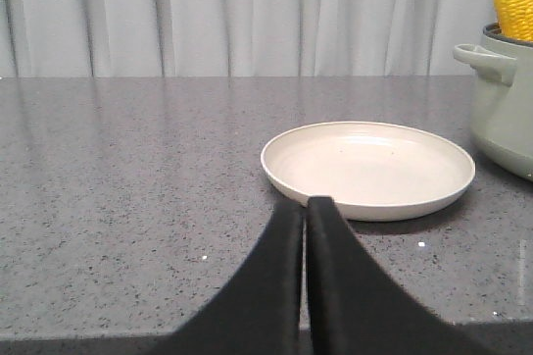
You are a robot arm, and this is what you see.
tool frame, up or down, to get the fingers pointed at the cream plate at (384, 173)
down
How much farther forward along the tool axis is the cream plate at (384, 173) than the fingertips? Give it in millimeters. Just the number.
311
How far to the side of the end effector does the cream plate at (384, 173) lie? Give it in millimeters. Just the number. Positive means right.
85
